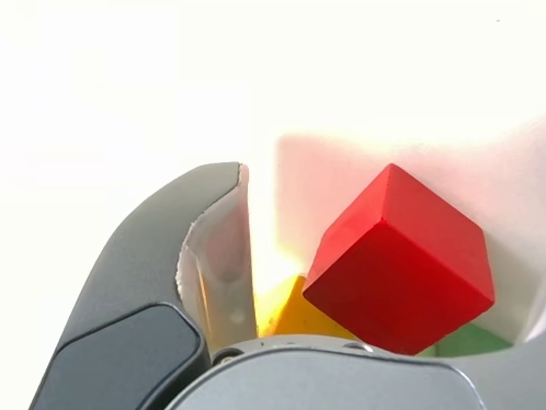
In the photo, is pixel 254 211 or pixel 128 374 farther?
pixel 254 211

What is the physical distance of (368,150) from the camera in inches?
6.06

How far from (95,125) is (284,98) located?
3.51 inches

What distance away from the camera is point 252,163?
171 millimetres

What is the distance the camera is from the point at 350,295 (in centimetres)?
13.5

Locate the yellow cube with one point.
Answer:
[296, 312]

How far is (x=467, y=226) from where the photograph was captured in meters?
0.148

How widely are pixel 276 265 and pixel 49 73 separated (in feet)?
0.431

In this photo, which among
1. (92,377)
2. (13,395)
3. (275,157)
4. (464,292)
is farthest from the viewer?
(13,395)

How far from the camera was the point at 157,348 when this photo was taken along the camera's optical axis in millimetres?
65

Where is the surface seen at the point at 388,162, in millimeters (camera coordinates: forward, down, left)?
(153, -15, -40)

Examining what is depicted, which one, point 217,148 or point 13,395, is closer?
point 217,148

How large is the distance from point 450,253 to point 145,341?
9.4 cm

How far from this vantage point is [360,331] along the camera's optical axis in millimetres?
141

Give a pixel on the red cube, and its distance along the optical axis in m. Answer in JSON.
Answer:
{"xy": [401, 261], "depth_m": 0.124}

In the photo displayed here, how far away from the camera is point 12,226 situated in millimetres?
239

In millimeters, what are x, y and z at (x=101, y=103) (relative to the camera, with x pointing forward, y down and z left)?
(180, -44, 74)

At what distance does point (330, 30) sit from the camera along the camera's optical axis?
0.139m
